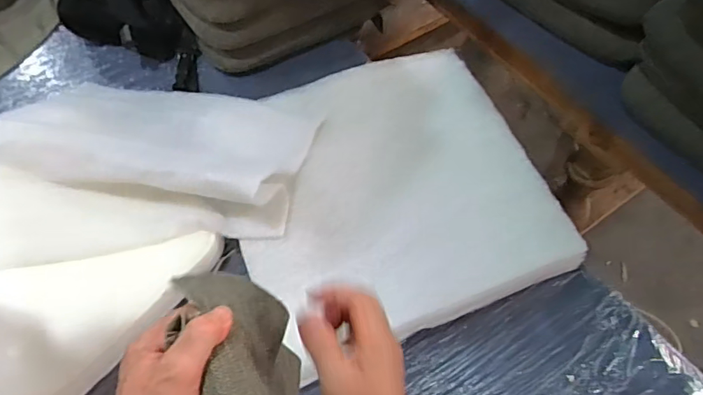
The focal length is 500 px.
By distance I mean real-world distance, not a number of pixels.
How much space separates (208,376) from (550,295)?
2.087 feet

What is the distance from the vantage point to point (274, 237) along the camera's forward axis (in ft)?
2.746

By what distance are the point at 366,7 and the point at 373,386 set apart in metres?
1.013

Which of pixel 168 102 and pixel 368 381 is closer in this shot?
pixel 368 381

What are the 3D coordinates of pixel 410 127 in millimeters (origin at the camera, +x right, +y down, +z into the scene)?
(114, -132, 941)

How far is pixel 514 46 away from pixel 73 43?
39.49 inches

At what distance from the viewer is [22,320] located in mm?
797

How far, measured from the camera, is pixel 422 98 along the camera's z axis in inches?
38.10

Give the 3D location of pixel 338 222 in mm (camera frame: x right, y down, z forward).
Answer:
(-21, 43, 853)

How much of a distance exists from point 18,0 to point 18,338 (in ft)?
2.740

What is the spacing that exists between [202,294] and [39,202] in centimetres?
63.6

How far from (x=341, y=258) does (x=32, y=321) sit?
48.7 cm

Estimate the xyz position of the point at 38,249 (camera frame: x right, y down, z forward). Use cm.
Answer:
(-52.7, 8.9, 87.1)

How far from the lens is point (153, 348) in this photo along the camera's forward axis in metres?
0.383

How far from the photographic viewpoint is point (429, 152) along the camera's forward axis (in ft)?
2.983

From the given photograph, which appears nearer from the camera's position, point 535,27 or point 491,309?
point 491,309

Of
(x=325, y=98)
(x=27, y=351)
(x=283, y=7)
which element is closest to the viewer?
(x=27, y=351)

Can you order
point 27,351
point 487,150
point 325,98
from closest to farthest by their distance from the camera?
point 27,351
point 487,150
point 325,98

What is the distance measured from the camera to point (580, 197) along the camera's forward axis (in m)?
1.181

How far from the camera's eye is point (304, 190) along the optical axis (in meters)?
0.884

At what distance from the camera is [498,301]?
0.817 m

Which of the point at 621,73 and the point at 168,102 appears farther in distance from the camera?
the point at 168,102

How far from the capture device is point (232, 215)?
85.0 centimetres
